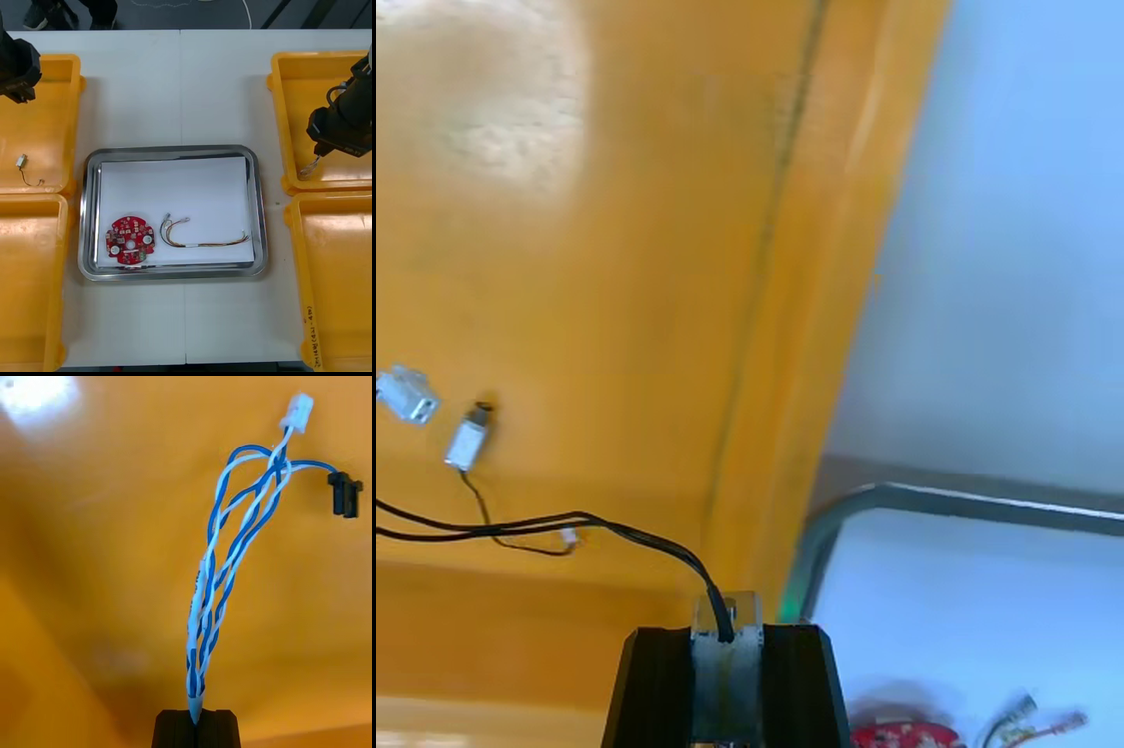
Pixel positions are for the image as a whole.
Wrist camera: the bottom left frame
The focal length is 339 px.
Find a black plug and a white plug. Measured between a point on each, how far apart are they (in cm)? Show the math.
Black plug: at (346, 493), depth ≈ 9.4 cm
White plug: at (297, 412), depth ≈ 8.7 cm
Difference in the image plane ≈ 2.5 cm
Depth difference = 9.4 - 8.7 = 0.7 cm
Straight-line distance = sqrt(difference in the image plane^2 + depth difference^2) = sqrt(2.5^2 + 0.7^2) = 2.6 cm
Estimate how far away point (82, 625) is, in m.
0.14
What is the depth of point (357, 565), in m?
0.11
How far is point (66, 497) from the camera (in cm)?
11.0
